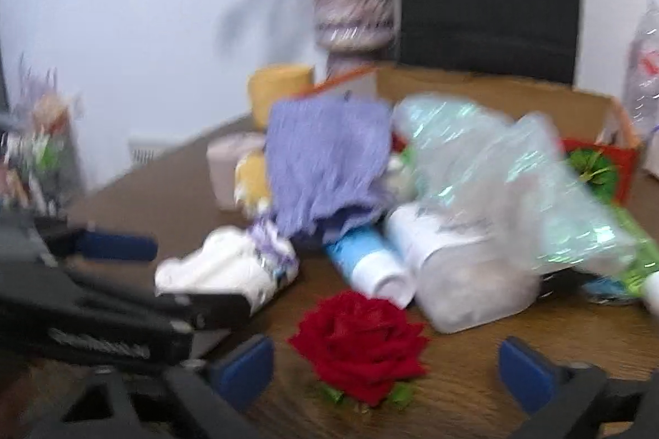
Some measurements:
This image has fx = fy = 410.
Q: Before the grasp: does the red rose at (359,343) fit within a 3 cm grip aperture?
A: no
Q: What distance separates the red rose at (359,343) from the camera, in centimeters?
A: 16.4
